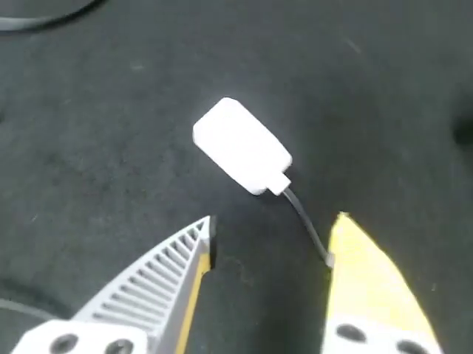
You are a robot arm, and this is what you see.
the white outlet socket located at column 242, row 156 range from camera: 0.184m
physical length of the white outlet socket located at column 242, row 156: 0.061m
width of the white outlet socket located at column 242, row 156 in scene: 0.034m
